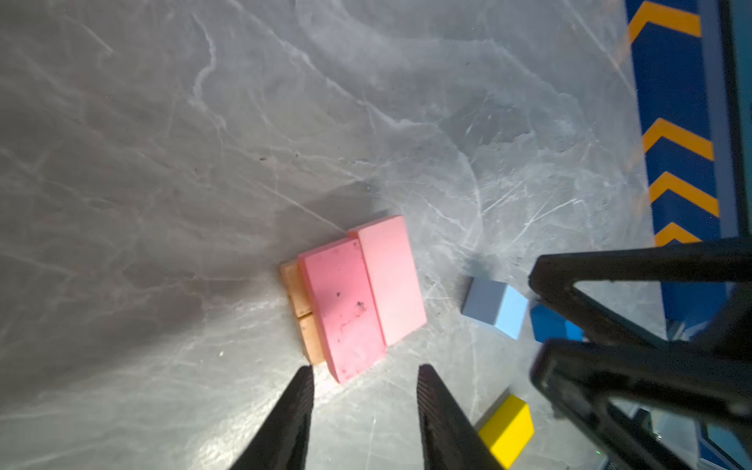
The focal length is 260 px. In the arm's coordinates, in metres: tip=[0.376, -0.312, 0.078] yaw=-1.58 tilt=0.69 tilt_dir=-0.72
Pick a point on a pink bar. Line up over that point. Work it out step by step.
Pink bar: at (382, 235)
Going straight down, the gripper lands at: (330, 349)
Error right in the picture ≈ 0.029 m
Error up in the picture ≈ 0.050 m
Picture right, in the arm's axes = (cos(yaw), sin(yaw)) = (cos(-1.58), sin(-1.58)) = (-0.009, -1.000)
Picture up, in the arm's axes = (-sin(yaw), cos(yaw)) = (1.000, -0.009)
Move = error right * picture right + error up * picture up = 0.029 * (-0.009, -1.000) + 0.050 * (1.000, -0.009) = (0.050, -0.029) m
New position = tip + move = (0.376, -0.312) + (0.050, -0.029) = (0.426, -0.341) m
Distance to move = sqrt(0.050^2 + (-0.029)^2) = 0.058 m
Lined up already (within 0.02 m)? 0.058 >= 0.02, so no
